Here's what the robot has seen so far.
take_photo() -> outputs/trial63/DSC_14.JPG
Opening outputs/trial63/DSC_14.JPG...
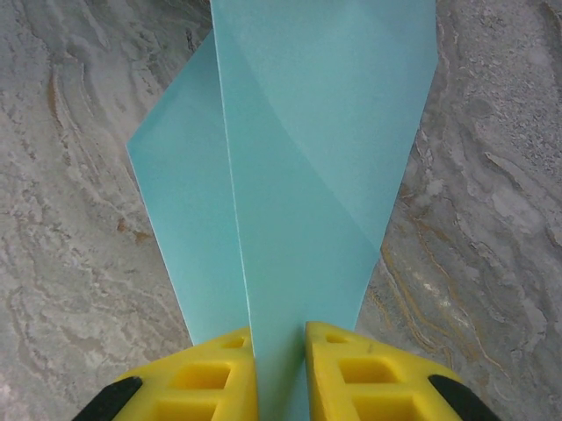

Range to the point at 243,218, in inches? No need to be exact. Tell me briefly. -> I'd say 3 inches.
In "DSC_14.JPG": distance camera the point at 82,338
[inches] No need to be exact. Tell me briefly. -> Close to 4 inches.
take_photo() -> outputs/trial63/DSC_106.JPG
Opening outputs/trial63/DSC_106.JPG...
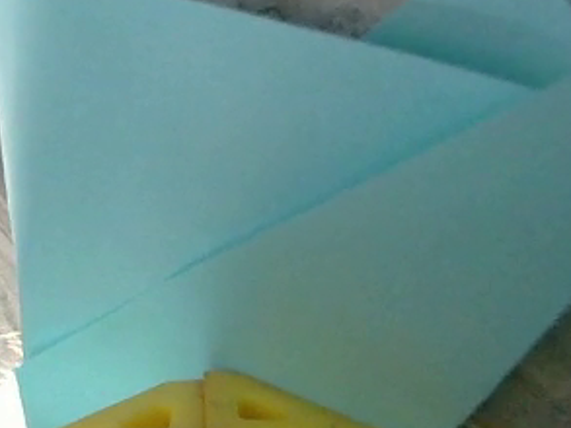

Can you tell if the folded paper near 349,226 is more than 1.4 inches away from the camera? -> Yes
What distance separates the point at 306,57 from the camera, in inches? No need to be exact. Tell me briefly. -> I'd estimate 3 inches.
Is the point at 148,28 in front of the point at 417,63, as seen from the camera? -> No
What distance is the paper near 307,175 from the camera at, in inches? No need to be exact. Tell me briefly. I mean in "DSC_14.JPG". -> About 4 inches.
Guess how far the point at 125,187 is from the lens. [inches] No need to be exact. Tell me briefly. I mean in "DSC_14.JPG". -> The point at 125,187 sits about 5 inches away.
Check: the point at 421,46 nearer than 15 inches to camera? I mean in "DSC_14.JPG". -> Yes
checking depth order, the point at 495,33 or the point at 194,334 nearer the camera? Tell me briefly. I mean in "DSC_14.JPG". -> Going with the point at 194,334.
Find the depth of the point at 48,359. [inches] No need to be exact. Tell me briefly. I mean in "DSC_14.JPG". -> Its depth is about 4 inches.
